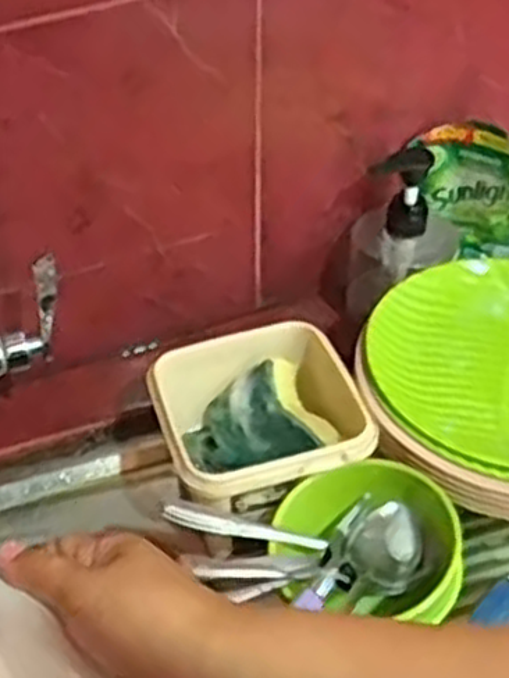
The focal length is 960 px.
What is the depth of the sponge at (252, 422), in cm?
67.8
